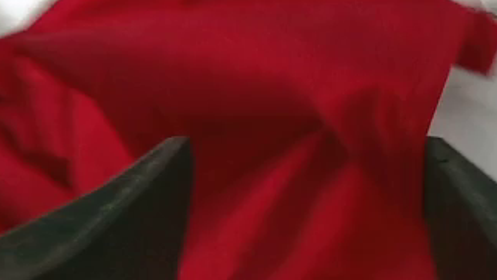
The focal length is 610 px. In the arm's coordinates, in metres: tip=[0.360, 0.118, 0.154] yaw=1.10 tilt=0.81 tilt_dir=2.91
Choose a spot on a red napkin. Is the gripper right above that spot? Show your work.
Red napkin: at (224, 27)
Where the gripper would land: (379, 96)
Gap right in the picture ≈ -0.070 m
Gap up in the picture ≈ 0.029 m
Picture right, in the arm's axes = (cos(yaw), sin(yaw)) = (cos(1.10), sin(1.10)) = (0.454, 0.891)
Picture up, in the arm's axes = (-sin(yaw), cos(yaw)) = (-0.891, 0.454)
Move = gap right * picture right + gap up * picture up = -0.070 * (0.454, 0.891) + 0.029 * (-0.891, 0.454) = (-0.058, -0.049) m
Target = tip + move = (0.360, 0.118) + (-0.058, -0.049) = (0.302, 0.069) m
Length of the move = sqrt((-0.058)^2 + (-0.049)^2) = 0.076 m
Lined up (within 0.02 m)? 0.076 >= 0.02, so no
